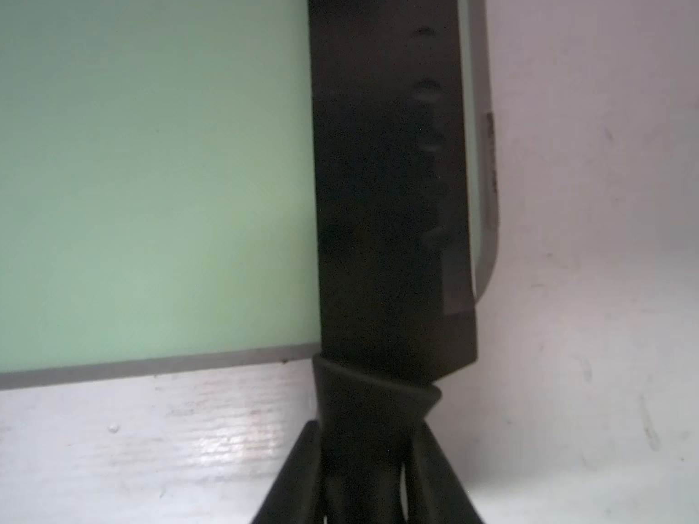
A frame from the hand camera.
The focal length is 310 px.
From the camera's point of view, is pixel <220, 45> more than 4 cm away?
yep
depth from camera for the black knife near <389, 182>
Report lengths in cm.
around 8.0 cm
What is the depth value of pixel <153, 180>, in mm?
around 92 mm
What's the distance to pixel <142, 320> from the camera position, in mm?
around 95 mm
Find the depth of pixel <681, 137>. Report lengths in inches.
around 3.6 in
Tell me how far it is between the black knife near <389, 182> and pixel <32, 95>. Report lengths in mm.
around 104 mm
